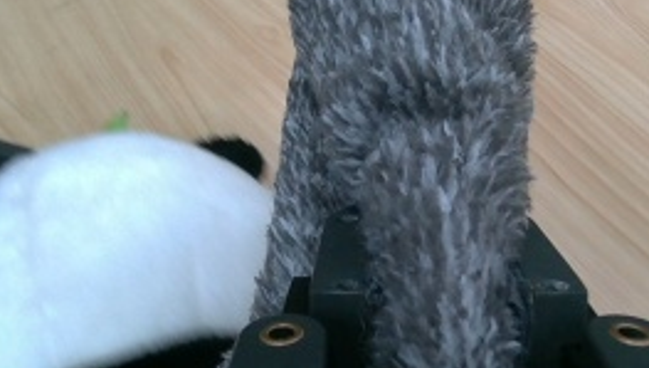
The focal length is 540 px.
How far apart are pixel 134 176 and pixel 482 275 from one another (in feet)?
0.45

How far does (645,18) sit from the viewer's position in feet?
0.99

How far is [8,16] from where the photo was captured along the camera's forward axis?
1.332 ft

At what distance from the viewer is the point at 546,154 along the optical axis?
0.889 feet

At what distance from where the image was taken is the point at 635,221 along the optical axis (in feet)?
0.80

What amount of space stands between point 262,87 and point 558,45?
17.5 centimetres

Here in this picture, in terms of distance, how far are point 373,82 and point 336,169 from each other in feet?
0.05

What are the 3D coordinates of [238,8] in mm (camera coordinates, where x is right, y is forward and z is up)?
(-55, 367, 114)

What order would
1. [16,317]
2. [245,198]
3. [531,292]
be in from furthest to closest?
[245,198] → [16,317] → [531,292]

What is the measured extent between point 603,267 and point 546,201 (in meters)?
0.04

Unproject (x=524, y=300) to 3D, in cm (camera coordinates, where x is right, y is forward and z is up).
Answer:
(2.8, 7.2, -1.6)

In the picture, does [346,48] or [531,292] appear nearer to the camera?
[531,292]

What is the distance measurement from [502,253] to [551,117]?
230 mm

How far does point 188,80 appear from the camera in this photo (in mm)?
344

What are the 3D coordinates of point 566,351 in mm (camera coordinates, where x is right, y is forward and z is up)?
(33, 69, -23)

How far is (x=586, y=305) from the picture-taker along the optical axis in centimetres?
7.0

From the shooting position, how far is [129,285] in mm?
163

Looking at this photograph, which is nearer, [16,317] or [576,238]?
[16,317]

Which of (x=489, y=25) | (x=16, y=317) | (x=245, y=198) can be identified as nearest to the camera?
(x=489, y=25)

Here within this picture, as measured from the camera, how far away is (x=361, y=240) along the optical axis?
8.5 centimetres

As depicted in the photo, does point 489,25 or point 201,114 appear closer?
point 489,25

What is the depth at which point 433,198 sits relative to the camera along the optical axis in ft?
0.26
